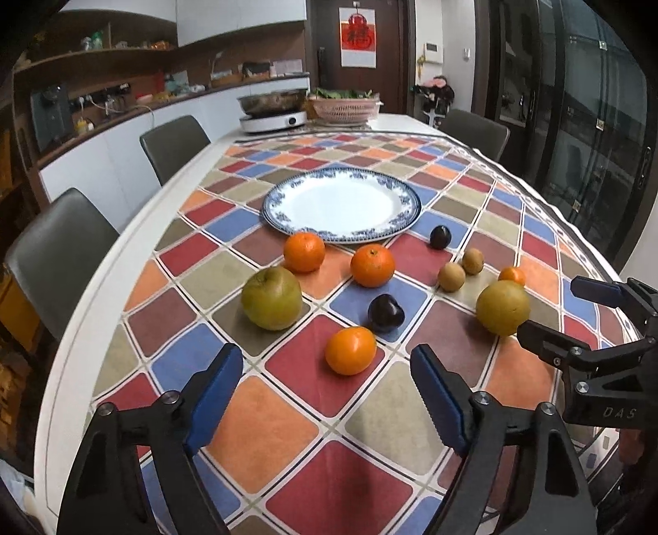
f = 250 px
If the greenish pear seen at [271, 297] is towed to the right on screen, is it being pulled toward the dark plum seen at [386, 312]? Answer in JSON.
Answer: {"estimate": "yes"}
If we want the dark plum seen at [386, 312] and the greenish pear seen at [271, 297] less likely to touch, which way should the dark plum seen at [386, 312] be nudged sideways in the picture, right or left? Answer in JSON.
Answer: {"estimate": "right"}
